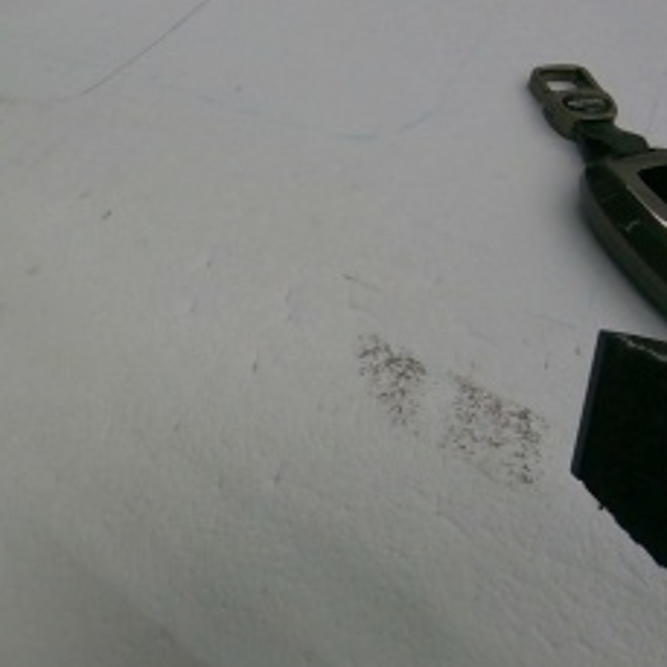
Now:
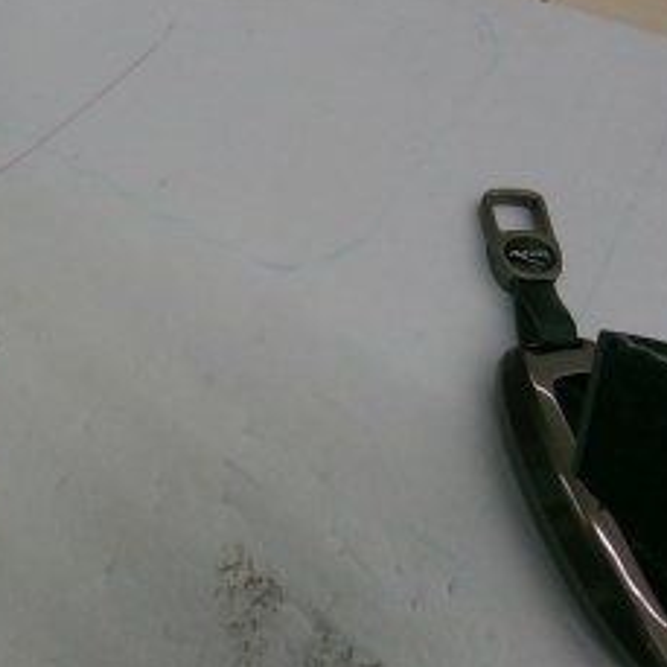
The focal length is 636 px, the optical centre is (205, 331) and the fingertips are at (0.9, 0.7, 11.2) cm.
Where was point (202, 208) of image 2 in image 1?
[279, 103]
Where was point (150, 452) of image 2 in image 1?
[273, 276]
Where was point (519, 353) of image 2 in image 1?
[598, 165]
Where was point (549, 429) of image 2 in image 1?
[644, 204]
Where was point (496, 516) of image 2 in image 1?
[605, 295]
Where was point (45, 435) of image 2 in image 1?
[171, 272]
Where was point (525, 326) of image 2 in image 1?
[597, 150]
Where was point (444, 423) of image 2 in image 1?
[539, 233]
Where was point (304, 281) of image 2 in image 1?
[385, 145]
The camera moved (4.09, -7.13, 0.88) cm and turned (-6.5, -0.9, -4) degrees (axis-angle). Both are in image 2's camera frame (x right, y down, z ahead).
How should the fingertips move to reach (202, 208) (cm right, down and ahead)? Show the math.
Match in image 1: (279, 103)
Lens distortion: small
With the camera's turn undone = (279, 103) rotated by (6.5, 0.9, 4) degrees = (312, 24)
Parallax in y = 24 - 208 = -184 px
Pixels from centre = 24 - 331 = -307 px
Depth = (focal length * move down - pixels from centre * move ahead) / parallax = (636 * (-7.13) - (-307) * 0.88) / (-184) = (-4534.68 - (-270.16)) / (-184) = -4264.52 / (-184) = 23.2 cm
Right of the camera = (x - centre x) * depth / focal length = (202 - 205) * 23.2 / 636 = -0.1 cm
Down from the camera = (y - centre y) * depth / focal length = (208 - 331) * 23.2 / 636 = -4.5 cm
Offset = (right, down, depth) - fingertips = (-0.1, -4.5, 23.2) - (0.9, 0.7, 11.2) = (-1.0, -5.2, 12.0) cm
Between the fingers? no
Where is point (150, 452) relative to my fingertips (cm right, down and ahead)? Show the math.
Match in image 1: (273, 276)
Lens distortion: small
With the camera's turn undone = (273, 276) rotated by (6.5, 0.9, 4) degrees = (291, 208)
Parallax in y = 208 - 452 = -244 px
Pixels from centre = 208 - 331 = -123 px
Depth = (focal length * move down - pixels from centre * move ahead) / parallax = (636 * (-7.13) - (-123) * 0.88) / (-244) = (-4534.68 - (-108.24)) / (-244) = -4426.44 / (-244) = 18.1 cm
Right of the camera = (x - centre x) * depth / focal length = (150 - 205) * 18.1 / 636 = -1.6 cm
Down from the camera = (y - centre y) * depth / focal length = (452 - 331) * 18.1 / 636 = 3.4 cm
Offset = (right, down, depth) - fingertips = (-1.6, 3.4, 18.1) - (0.9, 0.7, 11.2) = (-2.5, 2.7, 6.9) cm
Between the fingers? no
